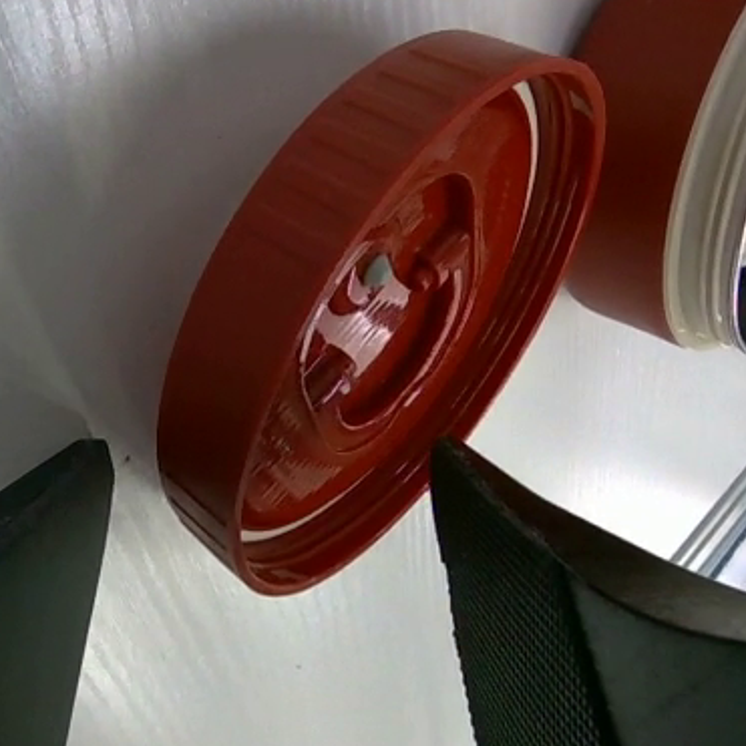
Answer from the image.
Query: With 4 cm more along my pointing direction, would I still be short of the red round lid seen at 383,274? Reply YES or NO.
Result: NO
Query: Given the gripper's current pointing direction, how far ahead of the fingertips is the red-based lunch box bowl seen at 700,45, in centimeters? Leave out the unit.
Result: 8.8
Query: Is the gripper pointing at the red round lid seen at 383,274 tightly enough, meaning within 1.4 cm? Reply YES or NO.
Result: NO
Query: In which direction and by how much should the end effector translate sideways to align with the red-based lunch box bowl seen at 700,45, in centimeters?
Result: right 9.9
